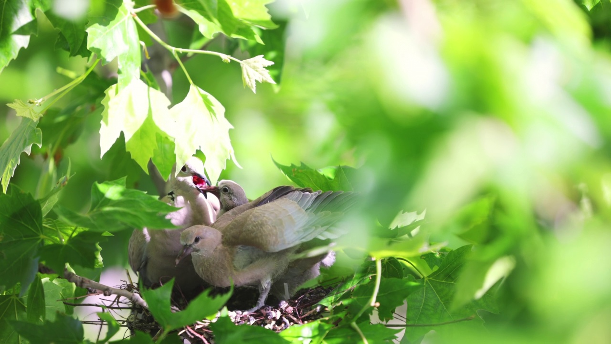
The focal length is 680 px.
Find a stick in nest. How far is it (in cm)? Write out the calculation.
Pixel: (104, 288)
Edge pixels: (63, 274), (148, 305)
Span in the image = √((148 - 63)² + (305 - 274)²) = 90 px
True span ≈ 8.4 cm
Depth = focal length · true span / span in the image = 680 · 8.4 / 90 = 63.5 cm
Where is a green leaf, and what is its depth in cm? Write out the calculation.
Pixel: (119, 209)
Edge pixels: (53, 210), (175, 210)
Span in the image = 175 - 53 = 122 px
True span ≈ 11.1 cm
Depth = focal length · true span / span in the image = 680 · 11.1 / 122 = 61.9 cm
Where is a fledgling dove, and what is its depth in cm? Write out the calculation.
Pixel: (261, 239)
Edge pixels: (176, 261), (352, 198)
Span in the image = √((352 - 176)² + (261 - 198)²) = 187 px
True span ≈ 20.9 cm
Depth = focal length · true span / span in the image = 680 · 20.9 / 187 = 76.0 cm
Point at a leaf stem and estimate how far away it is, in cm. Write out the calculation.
Pixel: (181, 49)
Edge pixels: (133, 18), (240, 63)
Span in the image = √((240 - 133)² + (63 - 18)²) = 116 px
True span ≈ 12.5 cm
Depth = focal length · true span / span in the image = 680 · 12.5 / 116 = 73.3 cm
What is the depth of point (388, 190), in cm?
37.6
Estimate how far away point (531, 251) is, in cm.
39.2
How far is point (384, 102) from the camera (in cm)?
36.1
